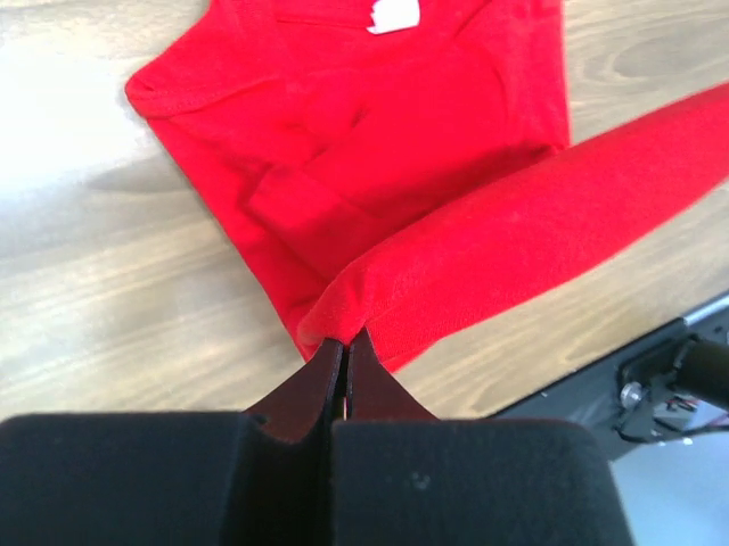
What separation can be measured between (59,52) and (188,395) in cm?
18.7

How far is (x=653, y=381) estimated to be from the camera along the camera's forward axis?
0.463 metres

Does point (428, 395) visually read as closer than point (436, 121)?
No

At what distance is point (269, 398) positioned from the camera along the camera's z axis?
8.4cm

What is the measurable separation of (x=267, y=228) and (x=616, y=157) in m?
0.176

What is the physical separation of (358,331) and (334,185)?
150mm

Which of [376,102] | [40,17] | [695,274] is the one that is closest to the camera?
[40,17]

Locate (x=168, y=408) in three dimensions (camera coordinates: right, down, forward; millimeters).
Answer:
(-117, 77, 261)

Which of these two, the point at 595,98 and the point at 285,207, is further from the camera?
the point at 595,98

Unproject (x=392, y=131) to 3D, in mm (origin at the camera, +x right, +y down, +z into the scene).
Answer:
(15, -91, 277)

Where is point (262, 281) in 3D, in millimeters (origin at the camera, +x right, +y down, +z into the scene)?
(-61, 2, 259)

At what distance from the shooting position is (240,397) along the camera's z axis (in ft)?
0.915

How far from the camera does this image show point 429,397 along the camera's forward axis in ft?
1.135

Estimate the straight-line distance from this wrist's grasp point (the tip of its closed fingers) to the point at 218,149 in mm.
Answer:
141

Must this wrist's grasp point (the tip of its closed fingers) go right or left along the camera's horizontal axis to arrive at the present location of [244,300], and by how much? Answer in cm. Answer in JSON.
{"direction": "left", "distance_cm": 6.7}

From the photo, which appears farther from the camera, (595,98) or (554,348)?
(554,348)

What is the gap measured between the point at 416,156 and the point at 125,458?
275 millimetres

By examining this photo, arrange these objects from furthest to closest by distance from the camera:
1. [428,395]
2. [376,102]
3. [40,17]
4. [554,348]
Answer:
1. [554,348]
2. [428,395]
3. [376,102]
4. [40,17]

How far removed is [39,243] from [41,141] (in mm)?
49

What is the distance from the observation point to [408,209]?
0.940 feet

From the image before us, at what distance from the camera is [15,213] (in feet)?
0.685

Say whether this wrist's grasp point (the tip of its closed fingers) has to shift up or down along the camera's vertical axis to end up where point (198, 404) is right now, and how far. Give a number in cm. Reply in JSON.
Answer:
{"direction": "down", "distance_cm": 5.7}

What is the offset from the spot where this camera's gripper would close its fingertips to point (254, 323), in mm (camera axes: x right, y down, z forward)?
(-62, 9, 122)

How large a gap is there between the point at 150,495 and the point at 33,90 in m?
0.242

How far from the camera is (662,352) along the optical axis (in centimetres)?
45.9

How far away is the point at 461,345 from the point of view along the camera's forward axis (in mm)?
348

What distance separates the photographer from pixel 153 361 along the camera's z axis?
25.1cm
